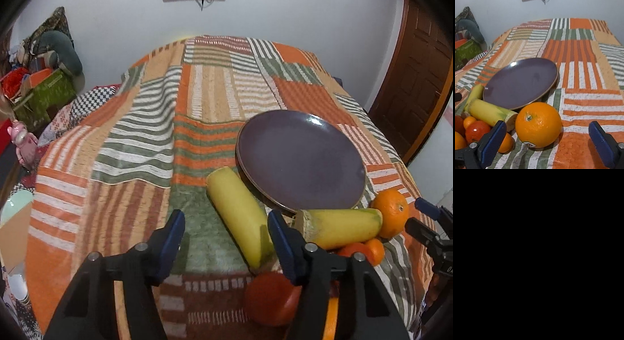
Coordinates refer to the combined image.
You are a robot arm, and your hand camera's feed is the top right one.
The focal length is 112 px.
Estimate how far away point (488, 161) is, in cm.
6.2
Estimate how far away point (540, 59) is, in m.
0.305
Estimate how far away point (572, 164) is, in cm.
11.3
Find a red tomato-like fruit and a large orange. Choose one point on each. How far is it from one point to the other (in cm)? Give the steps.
Red tomato-like fruit: pixel (477, 130), depth ≈ 13.9 cm
Large orange: pixel (538, 124), depth ≈ 12.5 cm
Difference in the image plane ≈ 9.8 cm
Depth difference = 13.9 − 12.5 = 1.4 cm
Distance = √(difference in the image plane² + depth difference²) = √(9.8² + 1.4²) = 9.9 cm
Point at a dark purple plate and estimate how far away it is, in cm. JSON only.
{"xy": [523, 81], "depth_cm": 26.8}
